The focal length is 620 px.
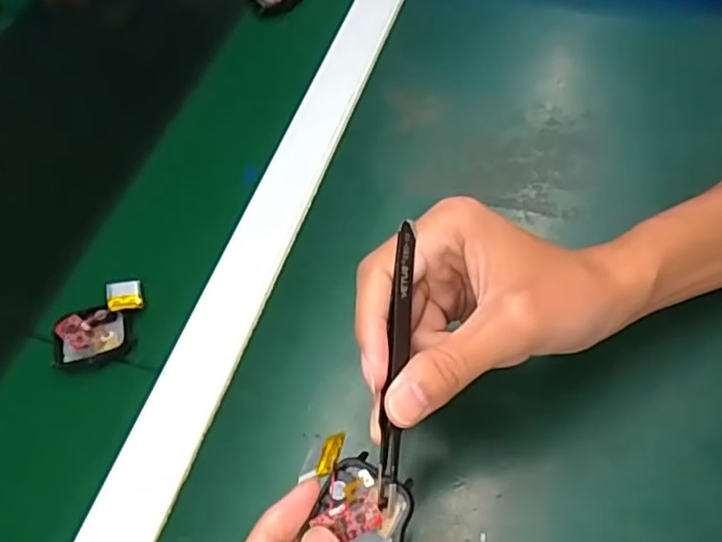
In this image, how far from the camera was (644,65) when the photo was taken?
1.503ft

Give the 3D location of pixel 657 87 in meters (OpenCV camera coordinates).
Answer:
(0.217, -0.135, 0.442)

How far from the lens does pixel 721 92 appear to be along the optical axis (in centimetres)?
42.5

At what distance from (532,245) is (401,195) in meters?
0.160

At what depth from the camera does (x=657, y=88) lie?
1.446ft

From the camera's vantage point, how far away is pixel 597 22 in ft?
1.623

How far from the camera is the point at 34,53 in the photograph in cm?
103.5

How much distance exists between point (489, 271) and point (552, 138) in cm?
20.7

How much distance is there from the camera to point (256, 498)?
1.055 ft

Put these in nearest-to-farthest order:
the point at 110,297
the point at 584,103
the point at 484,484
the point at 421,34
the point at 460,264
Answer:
the point at 460,264 < the point at 484,484 < the point at 110,297 < the point at 584,103 < the point at 421,34

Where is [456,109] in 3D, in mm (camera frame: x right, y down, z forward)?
(72, -121, 463)

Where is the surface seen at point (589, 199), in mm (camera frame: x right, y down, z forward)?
(150, -47, 398)

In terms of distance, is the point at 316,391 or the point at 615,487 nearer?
the point at 615,487

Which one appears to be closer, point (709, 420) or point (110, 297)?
point (709, 420)

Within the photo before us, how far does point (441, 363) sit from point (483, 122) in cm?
25.5

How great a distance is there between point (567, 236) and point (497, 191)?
0.055m

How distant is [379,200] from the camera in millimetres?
420

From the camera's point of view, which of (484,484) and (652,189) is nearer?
(484,484)

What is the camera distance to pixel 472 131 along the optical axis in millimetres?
447

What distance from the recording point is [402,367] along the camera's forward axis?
0.253 metres

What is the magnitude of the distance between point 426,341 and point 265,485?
118mm

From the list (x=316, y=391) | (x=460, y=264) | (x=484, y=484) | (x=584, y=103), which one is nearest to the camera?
(x=460, y=264)

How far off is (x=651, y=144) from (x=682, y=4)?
162 millimetres
